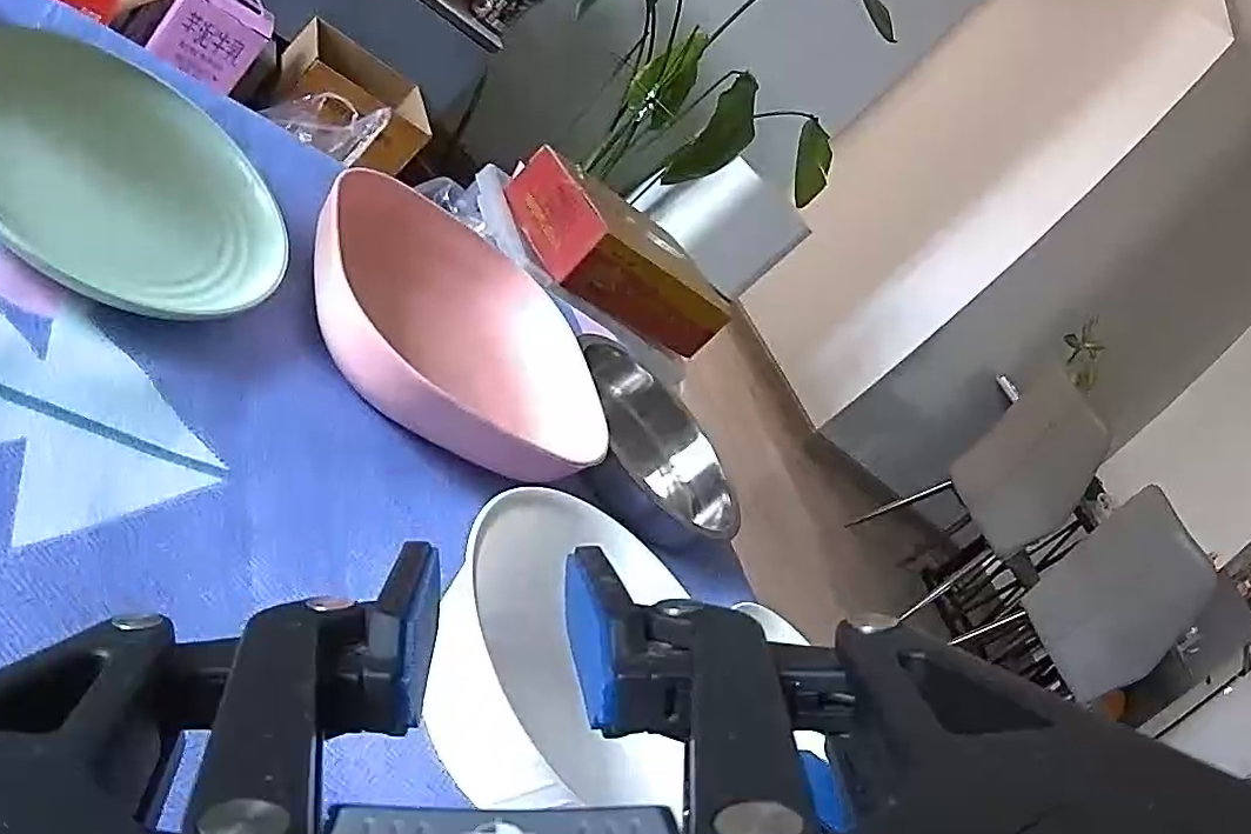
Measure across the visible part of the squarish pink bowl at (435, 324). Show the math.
Physical size ≈ 12.6 cm
Edges: (318, 235), (599, 459)
Size in pixels = √((599 − 318)² + (459 − 235)²) = 359 px
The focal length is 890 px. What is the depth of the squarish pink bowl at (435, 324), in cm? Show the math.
Distance = focal length × physical size / size in pixels = 890 × 12.6 / 359 = 31.2 cm
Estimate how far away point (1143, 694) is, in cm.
282.3
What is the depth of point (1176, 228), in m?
2.415
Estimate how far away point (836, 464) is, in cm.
287.0
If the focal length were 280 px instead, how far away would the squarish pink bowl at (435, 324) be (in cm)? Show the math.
Distance = focal length × physical size / size in pixels = 280 × 12.6 / 359 = 9.8 cm
